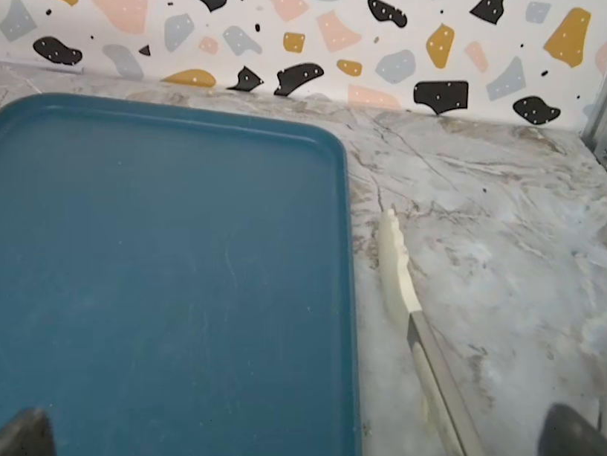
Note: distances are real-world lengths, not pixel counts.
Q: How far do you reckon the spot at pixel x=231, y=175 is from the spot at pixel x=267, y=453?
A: 7.4 inches
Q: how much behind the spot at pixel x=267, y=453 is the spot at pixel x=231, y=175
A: 5.4 inches
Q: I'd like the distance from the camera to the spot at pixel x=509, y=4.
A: 17.6 inches
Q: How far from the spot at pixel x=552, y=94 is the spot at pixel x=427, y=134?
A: 6.4 inches
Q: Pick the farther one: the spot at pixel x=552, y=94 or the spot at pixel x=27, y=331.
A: The spot at pixel x=552, y=94
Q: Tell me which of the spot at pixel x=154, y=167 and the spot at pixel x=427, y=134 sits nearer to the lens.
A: The spot at pixel x=154, y=167
